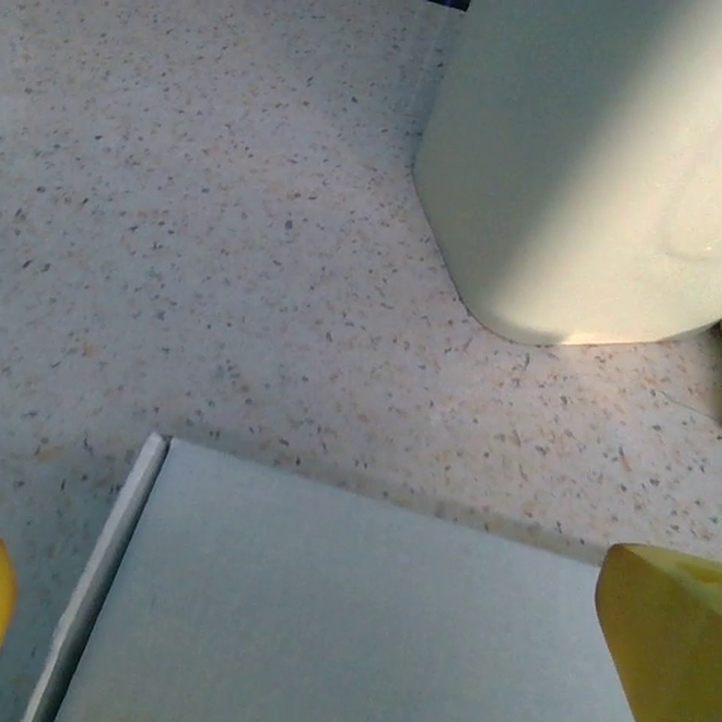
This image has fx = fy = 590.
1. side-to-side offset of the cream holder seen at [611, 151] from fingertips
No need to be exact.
Right 8 centimeters.
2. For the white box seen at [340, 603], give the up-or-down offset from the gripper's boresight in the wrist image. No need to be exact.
Down 6 centimeters.
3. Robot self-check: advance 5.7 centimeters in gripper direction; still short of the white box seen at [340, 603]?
No.
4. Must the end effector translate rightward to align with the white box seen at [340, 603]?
Yes.
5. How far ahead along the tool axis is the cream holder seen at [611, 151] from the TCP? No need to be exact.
10 centimeters.
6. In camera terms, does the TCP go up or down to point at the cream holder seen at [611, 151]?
Up.
